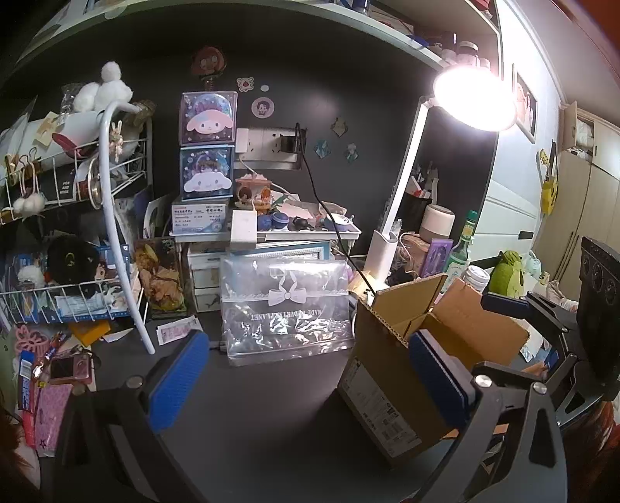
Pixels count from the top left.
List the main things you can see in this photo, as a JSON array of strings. ["open cardboard box", "desk lamp", "transparent pouch with a bow", "white wire rack", "two character-decorated boxes", "power outlet", "black cable", "green bottle", "white plush toy", "gripper jaws with blue pads", "dark desk"]
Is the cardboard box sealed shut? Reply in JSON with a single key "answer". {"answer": "no"}
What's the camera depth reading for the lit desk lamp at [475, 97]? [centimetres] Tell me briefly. Looks like 24.9 centimetres.
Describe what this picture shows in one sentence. Gripper jaws with blue pads reach over a dark, cluttered desk that holds an open cardboard box, a clear pouch with a bow, a bright lamp and a white wire rack full of small items.
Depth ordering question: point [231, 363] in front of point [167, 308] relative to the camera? yes
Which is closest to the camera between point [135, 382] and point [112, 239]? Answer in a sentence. Pretty sure it's point [135, 382].
